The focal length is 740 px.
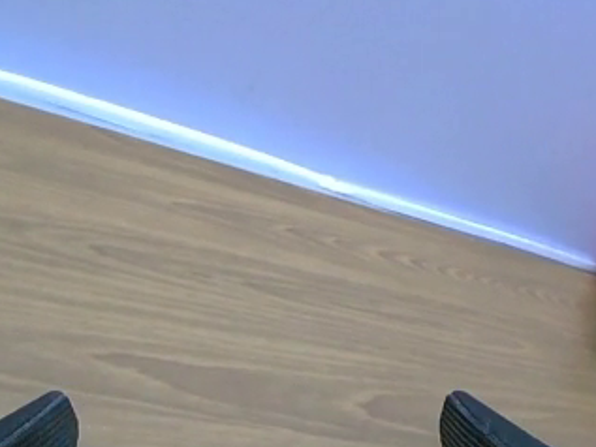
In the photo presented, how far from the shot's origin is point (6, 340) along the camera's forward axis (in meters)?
0.42

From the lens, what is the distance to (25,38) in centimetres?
58.8

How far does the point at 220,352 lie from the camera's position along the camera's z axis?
491 millimetres

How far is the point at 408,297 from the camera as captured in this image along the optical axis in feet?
2.07

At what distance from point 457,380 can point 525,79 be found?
0.899 feet

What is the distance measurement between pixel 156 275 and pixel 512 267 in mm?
391

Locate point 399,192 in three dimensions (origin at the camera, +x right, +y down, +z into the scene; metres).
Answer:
(0.100, -0.029, 0.743)

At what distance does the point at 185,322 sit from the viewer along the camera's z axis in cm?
49.7

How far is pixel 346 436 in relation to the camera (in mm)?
487

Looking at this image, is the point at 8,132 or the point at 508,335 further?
the point at 508,335

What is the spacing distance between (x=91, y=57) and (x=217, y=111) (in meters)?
0.11

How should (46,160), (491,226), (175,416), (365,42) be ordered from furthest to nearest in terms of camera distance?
(491,226) > (365,42) > (46,160) > (175,416)

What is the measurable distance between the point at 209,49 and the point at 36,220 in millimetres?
206

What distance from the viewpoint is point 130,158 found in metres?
0.60

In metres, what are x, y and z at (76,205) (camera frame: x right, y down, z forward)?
(-0.160, -0.012, 0.532)

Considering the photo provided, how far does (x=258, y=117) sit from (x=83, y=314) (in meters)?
0.27

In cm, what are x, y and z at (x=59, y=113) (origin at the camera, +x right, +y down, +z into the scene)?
(-19.2, -8.7, 60.1)

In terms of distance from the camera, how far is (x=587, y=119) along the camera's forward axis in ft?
2.32

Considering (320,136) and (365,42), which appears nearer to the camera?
(365,42)

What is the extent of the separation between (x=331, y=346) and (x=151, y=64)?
0.27 meters

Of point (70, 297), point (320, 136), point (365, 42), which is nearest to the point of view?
point (70, 297)

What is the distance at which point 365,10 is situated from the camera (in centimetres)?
60.5
